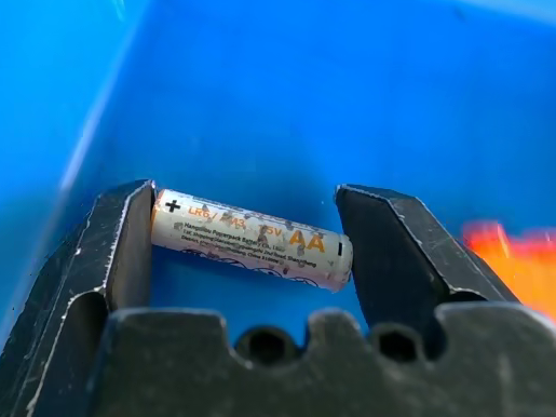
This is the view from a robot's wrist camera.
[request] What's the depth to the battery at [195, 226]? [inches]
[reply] The depth of the battery at [195, 226] is 4.1 in.
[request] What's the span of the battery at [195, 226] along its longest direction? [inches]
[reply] The longest measurement of the battery at [195, 226] is around 1.9 in.
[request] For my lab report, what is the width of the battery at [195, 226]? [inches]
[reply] Width-wise, the battery at [195, 226] comes in at 0.5 in.
